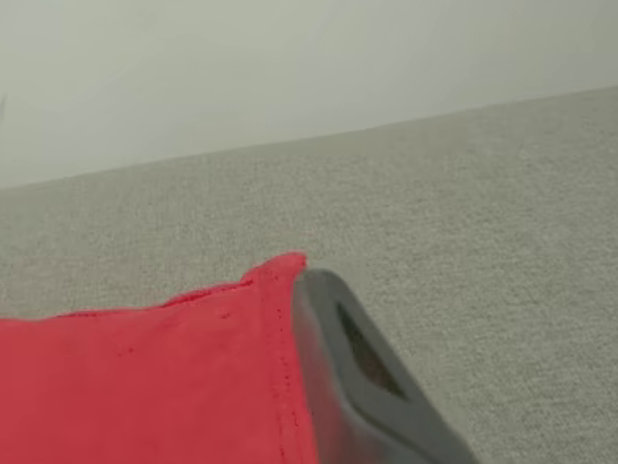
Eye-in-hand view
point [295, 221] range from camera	0.338 meters
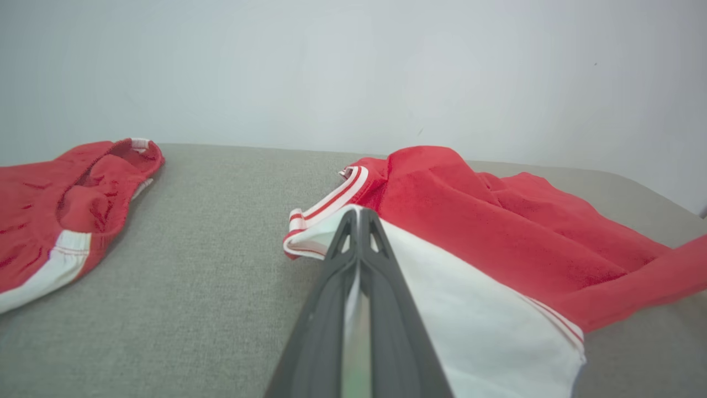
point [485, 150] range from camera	0.677 meters
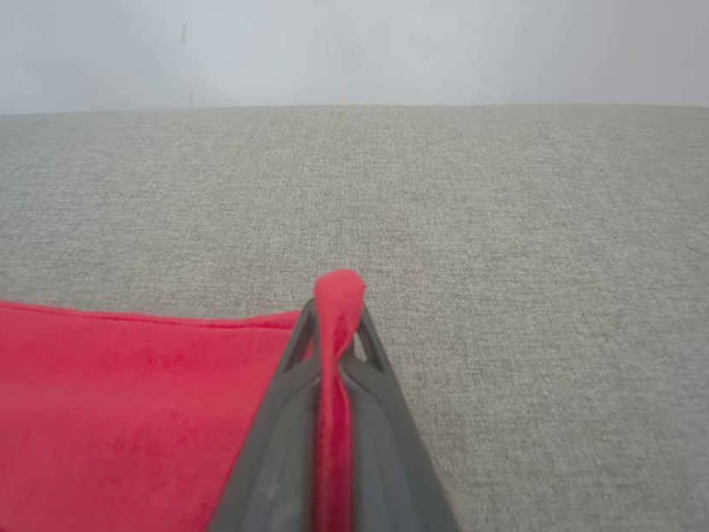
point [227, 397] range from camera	0.114 meters
